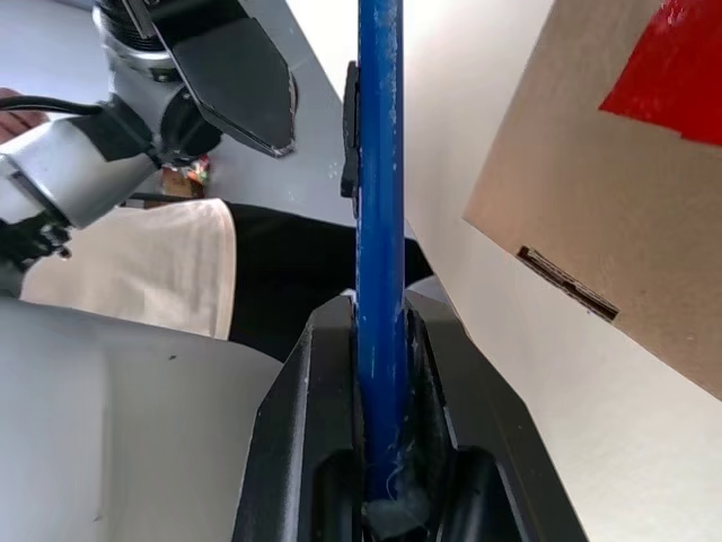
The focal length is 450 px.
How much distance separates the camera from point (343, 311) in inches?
3.22

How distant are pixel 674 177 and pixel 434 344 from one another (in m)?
0.08

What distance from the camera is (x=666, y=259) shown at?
0.10 m

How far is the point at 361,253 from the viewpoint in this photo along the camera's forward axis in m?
0.07

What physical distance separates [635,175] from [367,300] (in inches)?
3.25

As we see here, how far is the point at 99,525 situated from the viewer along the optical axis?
0.19m

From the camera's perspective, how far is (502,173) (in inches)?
5.74

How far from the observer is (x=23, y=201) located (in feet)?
0.82

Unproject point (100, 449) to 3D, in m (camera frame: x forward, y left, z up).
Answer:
(0.201, 0.117, -0.084)

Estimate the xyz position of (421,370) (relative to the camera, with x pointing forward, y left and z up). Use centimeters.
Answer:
(7.2, -1.1, -1.7)

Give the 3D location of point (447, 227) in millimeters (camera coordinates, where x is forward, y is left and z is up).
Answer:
(259, -54, 23)

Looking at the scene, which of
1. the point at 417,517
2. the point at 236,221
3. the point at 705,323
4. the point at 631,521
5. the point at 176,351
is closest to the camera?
the point at 417,517

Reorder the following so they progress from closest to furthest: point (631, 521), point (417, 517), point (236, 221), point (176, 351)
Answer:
point (417, 517)
point (631, 521)
point (176, 351)
point (236, 221)

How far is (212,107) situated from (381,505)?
11.4 cm

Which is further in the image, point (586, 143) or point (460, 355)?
point (586, 143)

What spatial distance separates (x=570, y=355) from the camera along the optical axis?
0.20m

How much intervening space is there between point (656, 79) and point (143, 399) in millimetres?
243

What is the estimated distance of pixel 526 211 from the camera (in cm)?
13.8

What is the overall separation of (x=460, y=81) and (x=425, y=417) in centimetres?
23.3

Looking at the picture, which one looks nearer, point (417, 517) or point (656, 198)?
point (417, 517)

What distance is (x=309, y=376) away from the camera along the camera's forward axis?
6.7 cm

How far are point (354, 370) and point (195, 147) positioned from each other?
25.0 centimetres

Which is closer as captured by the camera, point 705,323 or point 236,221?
point 705,323
